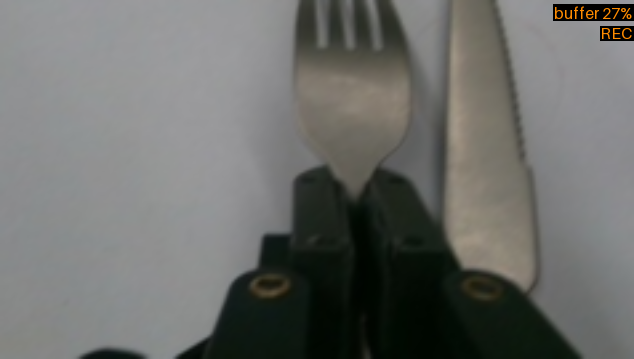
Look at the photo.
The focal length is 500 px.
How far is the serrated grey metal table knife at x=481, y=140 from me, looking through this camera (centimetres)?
Around 11.9 centimetres.
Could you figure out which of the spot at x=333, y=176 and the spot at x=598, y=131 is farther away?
The spot at x=598, y=131.
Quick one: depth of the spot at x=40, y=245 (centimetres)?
Around 11.1 centimetres.
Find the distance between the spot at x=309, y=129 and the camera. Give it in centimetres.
Around 9.1 centimetres.
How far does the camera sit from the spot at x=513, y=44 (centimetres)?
Around 12.7 centimetres.
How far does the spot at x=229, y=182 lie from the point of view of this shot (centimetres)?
Around 11.6 centimetres.
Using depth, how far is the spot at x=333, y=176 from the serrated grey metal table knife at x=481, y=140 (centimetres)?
Around 4.5 centimetres.
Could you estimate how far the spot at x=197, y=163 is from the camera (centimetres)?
Around 11.7 centimetres.
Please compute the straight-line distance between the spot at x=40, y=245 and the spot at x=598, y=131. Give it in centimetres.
Around 13.4 centimetres.
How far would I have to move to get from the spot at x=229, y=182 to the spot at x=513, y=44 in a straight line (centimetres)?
Around 7.9 centimetres.
